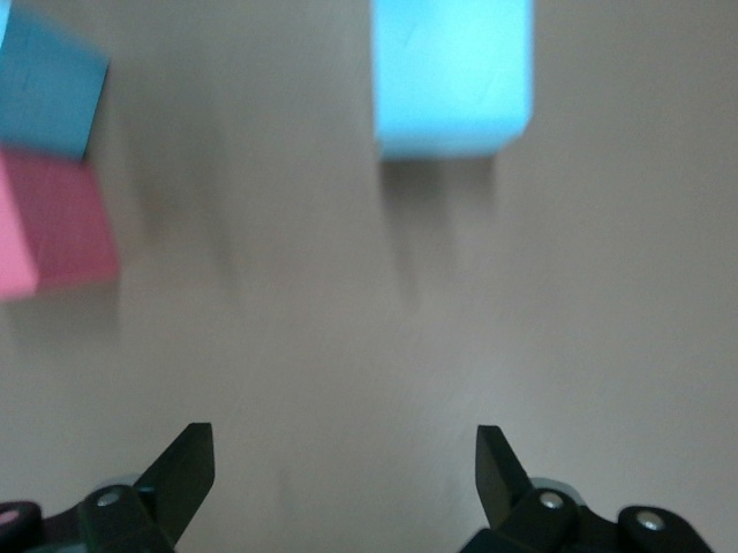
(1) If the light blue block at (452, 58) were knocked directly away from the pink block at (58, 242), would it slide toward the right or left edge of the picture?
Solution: right
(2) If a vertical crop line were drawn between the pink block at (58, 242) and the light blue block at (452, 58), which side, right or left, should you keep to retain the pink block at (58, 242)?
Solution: left
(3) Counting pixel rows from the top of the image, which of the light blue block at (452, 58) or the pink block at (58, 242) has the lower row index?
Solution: the light blue block
